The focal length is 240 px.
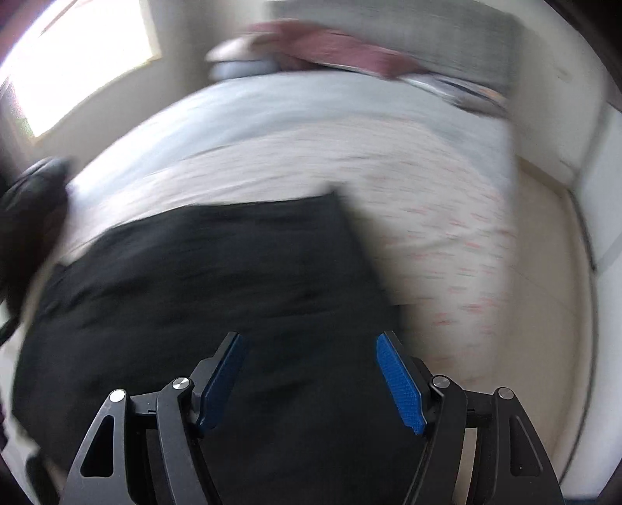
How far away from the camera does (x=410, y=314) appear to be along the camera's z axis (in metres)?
0.210

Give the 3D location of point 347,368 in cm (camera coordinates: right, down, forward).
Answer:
(2.5, 6.8, 15.6)

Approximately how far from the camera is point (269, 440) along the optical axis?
0.418 ft

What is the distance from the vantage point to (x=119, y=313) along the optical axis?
18.2cm

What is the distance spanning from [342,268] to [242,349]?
12.5cm

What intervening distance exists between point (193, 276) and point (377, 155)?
337 mm

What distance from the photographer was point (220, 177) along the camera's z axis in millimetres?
372

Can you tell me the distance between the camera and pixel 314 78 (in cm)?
79.4

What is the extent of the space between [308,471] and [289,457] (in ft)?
0.052

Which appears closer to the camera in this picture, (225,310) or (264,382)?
(264,382)

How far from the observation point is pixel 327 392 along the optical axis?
147 mm

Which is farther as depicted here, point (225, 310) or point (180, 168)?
point (180, 168)

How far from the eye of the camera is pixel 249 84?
865 mm

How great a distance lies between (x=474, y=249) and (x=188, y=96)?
1574mm

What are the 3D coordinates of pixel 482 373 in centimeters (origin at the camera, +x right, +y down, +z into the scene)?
(16.2, 9.7, 17.0)

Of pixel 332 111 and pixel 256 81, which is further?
pixel 256 81

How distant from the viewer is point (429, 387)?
70 millimetres

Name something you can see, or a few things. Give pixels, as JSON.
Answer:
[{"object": "pinkish-red cloth", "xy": [334, 46]}, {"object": "pale pillow", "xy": [237, 63]}]
